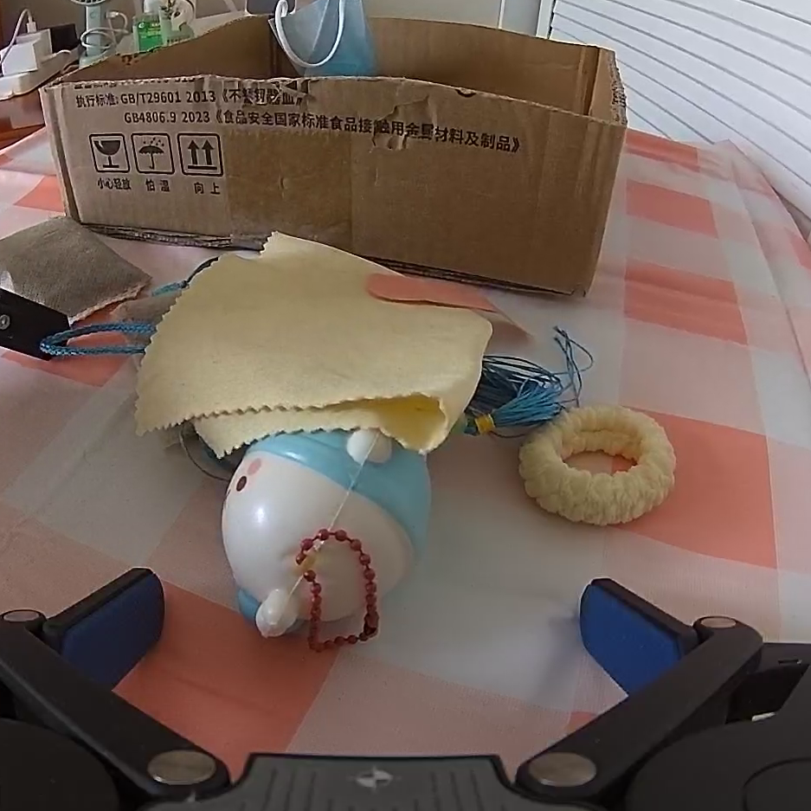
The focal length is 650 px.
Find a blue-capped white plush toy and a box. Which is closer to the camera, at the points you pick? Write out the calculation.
Blue-capped white plush toy: at (325, 516), depth ≈ 12.1 cm
Box: at (470, 160), depth ≈ 21.4 cm
Compare the depths: 12.1 < 21.4
Closer to the camera: blue-capped white plush toy
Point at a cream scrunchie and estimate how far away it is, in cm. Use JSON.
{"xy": [604, 500], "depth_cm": 16.1}
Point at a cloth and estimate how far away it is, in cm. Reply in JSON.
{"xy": [277, 340], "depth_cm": 16.4}
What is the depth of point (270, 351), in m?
0.159
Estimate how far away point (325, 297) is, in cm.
19.3
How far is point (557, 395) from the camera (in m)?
0.197
